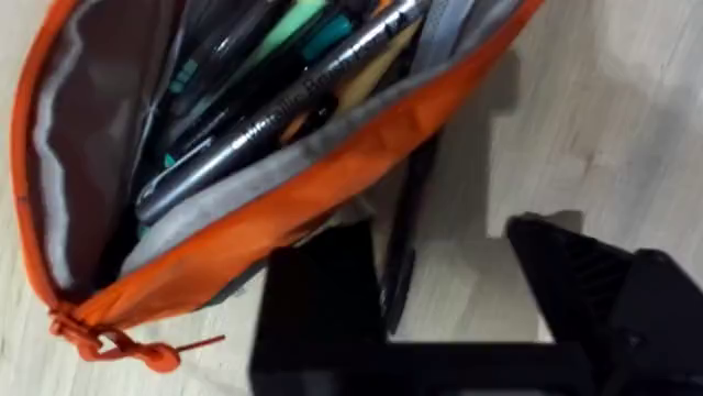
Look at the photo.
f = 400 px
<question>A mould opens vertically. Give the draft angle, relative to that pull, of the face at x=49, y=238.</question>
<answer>48°</answer>
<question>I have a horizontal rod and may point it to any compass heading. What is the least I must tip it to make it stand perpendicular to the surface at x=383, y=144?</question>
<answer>34°</answer>
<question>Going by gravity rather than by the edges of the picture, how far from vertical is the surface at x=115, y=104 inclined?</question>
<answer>1°</answer>
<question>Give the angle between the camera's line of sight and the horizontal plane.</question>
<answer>82°</answer>
